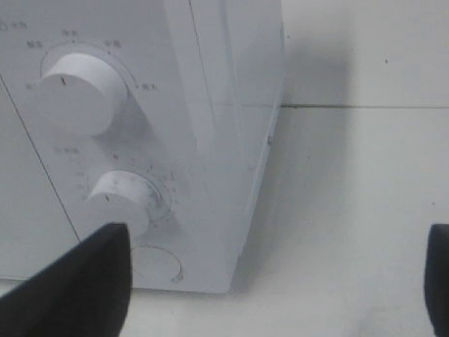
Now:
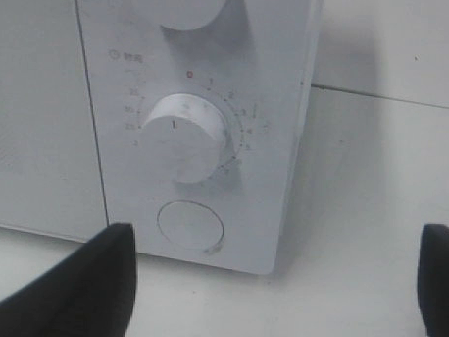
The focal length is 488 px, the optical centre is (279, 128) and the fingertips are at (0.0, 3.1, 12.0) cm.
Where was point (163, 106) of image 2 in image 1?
[100, 184]
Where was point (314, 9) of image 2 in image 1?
[195, 97]
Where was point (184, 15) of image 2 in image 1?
[87, 126]
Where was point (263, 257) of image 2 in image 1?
[218, 281]
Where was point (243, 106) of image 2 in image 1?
[163, 173]
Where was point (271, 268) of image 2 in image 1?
[227, 288]
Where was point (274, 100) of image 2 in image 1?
[185, 165]
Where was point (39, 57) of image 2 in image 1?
[7, 157]
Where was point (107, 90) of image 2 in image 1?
[60, 175]
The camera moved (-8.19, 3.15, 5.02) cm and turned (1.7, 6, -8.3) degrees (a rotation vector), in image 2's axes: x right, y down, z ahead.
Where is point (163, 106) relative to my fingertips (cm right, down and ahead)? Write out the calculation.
In image 1: (100, 184)
Lens distortion: small
Without the rotation = (100, 184) rotated by (-1.7, -6, 8.3) degrees = (31, 170)
Disparity in x = 31 - 163 = -132 px
Pixels from centre = 31 - 279 = -248 px
Depth = (focal length × move right - pixels from centre × move ahead) / disparity = (488 × (-8.19) - (-248) × 5.02) / (-132) = (-3996.72 - (-1244.96)) / (-132) = -2751.76 / (-132) = 20.8 cm
Right of the camera = (x - centre x) × depth / focal length = (163 - 279) × 20.8 / 488 = -4.9 cm
Down from the camera = (y - centre y) × depth / focal length = (106 - 128) × 20.8 / 488 = -0.9 cm
From the fingertips = (right, down, depth) - fingertips = (-4.9, -0.9, 20.8) - (0.0, 3.1, 12.0) = (-4.9, -4.0, 8.8) cm
Between the fingers? no
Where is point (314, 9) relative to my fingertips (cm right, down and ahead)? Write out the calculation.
In image 1: (195, 97)
Lens distortion: small
Without the rotation = (195, 97) rotated by (-1.7, -6, 8.3) degrees = (146, 95)
Disparity in x = 146 - 314 = -168 px
Pixels from centre = 146 - 279 = -133 px
Depth = (focal length × move right - pixels from centre × move ahead) / disparity = (488 × (-8.19) - (-133) × 5.02) / (-168) = (-3996.72 - (-667.66)) / (-168) = -3329.06 / (-168) = 19.8 cm
Right of the camera = (x - centre x) × depth / focal length = (314 - 279) × 19.8 / 488 = 1.4 cm
Down from the camera = (y - centre y) × depth / focal length = (9 - 128) × 19.8 / 488 = -4.8 cm
From the fingertips = (right, down, depth) - fingertips = (1.4, -4.8, 19.8) - (0.0, 3.1, 12.0) = (1.4, -7.9, 7.8) cm
Between the fingers? no
